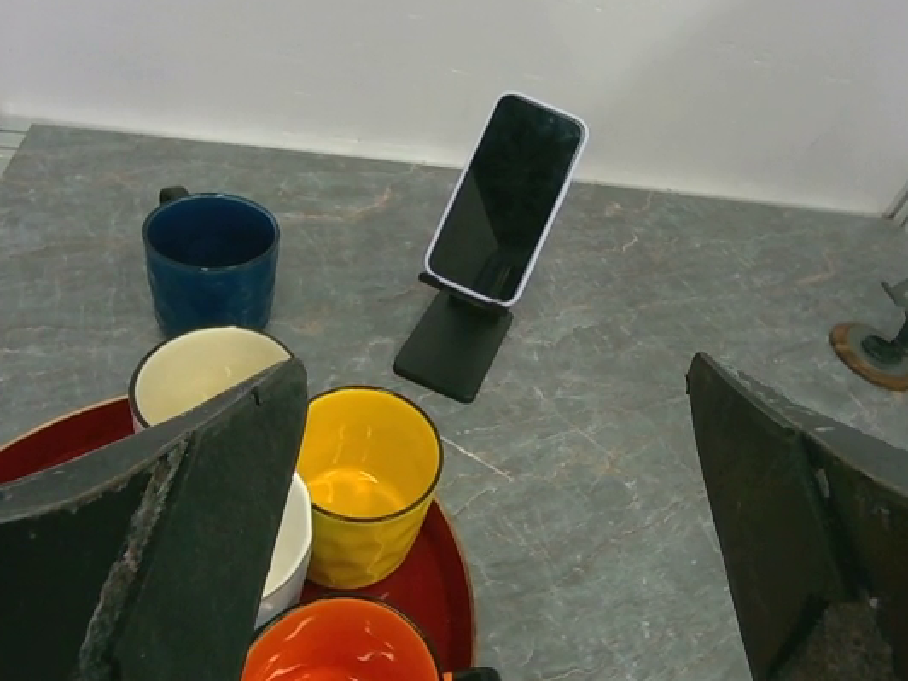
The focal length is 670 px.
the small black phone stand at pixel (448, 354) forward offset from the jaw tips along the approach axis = 22.5 centimetres
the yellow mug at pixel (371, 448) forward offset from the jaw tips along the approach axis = 11.0 centimetres
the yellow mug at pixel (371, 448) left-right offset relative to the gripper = 8.2 centimetres left
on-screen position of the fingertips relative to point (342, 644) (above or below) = above
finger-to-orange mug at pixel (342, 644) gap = 23.4 centimetres
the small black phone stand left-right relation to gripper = left
